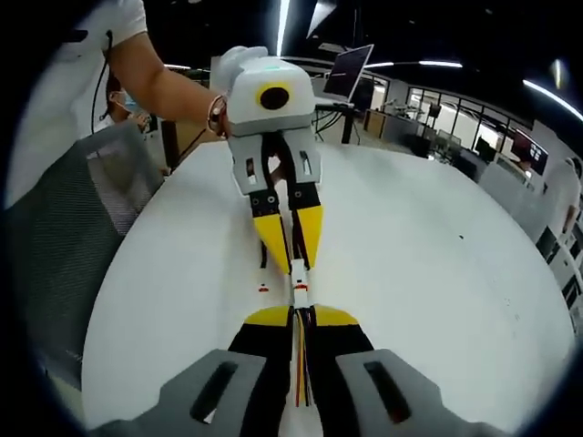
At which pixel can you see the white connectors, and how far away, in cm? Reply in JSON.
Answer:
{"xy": [299, 291], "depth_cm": 13.6}

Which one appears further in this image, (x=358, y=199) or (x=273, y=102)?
(x=358, y=199)

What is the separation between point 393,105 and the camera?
4.267 meters

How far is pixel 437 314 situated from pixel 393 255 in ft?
0.338

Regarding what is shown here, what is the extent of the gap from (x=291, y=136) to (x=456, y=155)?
528.8cm

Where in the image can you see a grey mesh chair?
(73, 237)

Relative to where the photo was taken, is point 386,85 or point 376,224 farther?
point 386,85

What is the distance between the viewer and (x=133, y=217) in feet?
0.790

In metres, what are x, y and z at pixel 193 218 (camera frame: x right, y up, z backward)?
(-0.154, 0.004, -0.256)

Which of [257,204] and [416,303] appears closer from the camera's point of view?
[257,204]

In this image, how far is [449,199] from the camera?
0.406 metres

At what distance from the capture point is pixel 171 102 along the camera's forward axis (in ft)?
0.715

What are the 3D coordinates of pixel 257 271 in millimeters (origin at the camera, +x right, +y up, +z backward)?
(-43, -54, -200)

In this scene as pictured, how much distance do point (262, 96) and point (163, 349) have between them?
231 millimetres

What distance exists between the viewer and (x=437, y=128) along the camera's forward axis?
13.367 ft

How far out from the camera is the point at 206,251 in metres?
0.212

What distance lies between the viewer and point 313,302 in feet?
0.577

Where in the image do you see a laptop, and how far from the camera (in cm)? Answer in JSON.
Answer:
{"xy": [351, 68], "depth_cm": 50.8}

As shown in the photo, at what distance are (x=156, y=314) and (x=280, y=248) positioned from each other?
0.485 feet

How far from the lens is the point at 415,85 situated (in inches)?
164.27
